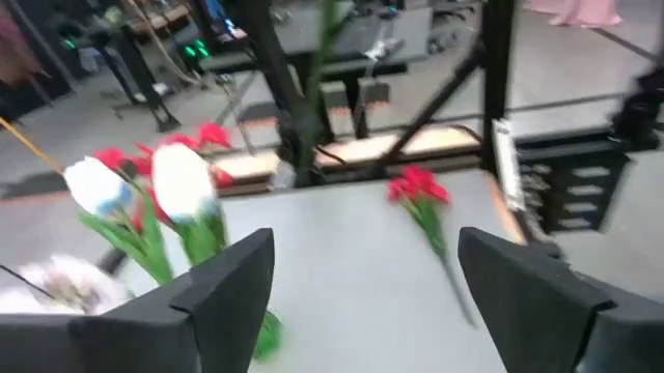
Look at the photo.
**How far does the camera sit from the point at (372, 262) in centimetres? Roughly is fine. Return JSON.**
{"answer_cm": 53}

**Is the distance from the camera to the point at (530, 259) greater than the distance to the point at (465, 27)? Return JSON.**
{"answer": false}

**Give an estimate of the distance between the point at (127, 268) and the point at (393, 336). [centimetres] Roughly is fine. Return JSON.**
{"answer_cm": 52}

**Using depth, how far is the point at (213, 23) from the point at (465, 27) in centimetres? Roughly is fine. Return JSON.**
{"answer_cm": 362}

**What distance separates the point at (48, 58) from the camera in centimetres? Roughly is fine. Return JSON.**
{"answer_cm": 480}

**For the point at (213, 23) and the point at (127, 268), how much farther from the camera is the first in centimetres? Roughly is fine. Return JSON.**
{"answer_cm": 53}

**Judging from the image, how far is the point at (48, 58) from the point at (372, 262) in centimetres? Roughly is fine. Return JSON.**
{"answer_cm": 631}

